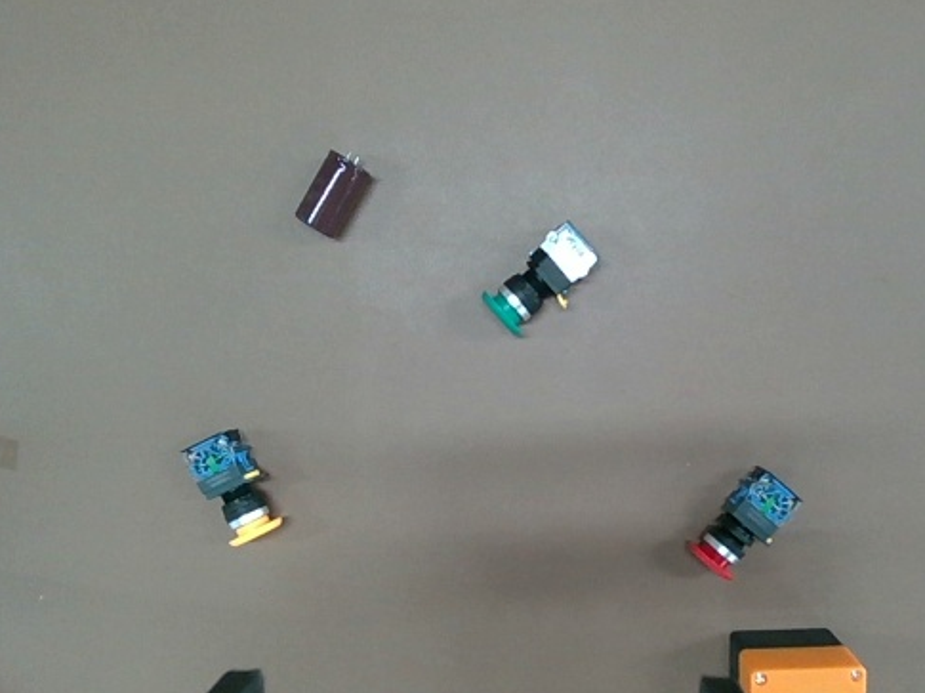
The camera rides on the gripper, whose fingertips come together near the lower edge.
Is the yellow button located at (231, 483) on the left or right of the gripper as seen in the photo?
Left.
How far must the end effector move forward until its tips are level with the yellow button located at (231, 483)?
Around 35.2 cm.
